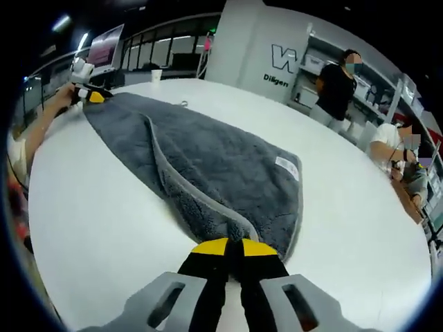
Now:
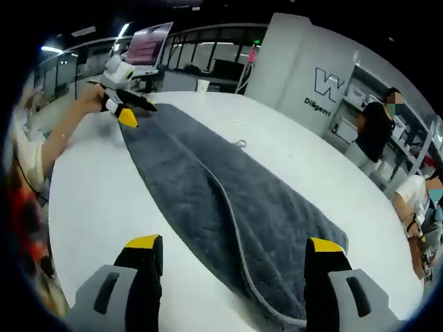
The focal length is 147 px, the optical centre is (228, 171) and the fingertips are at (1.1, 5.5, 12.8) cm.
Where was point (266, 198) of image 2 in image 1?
[196, 128]
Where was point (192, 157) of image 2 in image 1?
[135, 112]
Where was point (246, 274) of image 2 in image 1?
[163, 168]
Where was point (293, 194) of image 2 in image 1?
[228, 126]
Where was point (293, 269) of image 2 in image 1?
[220, 172]
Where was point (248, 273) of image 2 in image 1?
[165, 166]
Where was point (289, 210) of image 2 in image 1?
[220, 134]
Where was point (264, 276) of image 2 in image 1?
[184, 176]
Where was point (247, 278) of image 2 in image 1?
[163, 170]
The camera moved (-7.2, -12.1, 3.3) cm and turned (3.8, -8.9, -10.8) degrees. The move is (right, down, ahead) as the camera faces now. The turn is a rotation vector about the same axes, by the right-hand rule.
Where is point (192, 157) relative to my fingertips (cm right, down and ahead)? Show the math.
In image 1: (135, 112)
Lens distortion: too large to triangulate
Depth ≈ 28.8 cm
Right of the camera ≈ -7.2 cm
Down from the camera ≈ -3.0 cm
Offset = (right, down, depth) - fingertips = (-7.2, -3.0, 28.8) - (1.1, 5.5, 12.8) = (-8.3, -8.5, 16.0) cm
If I closed now, would that point be between the fingertips? no
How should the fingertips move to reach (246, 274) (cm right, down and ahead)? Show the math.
In image 1: (163, 168)
Lens distortion: too large to triangulate
Depth ≈ 13.8 cm
Right of the camera ≈ 2.1 cm
Down from the camera ≈ 11.9 cm
Offset = (right, down, depth) - fingertips = (2.1, 11.9, 13.8) - (1.1, 5.5, 12.8) = (1.0, 6.4, 1.0) cm
If I closed now, would that point be between the fingertips? no
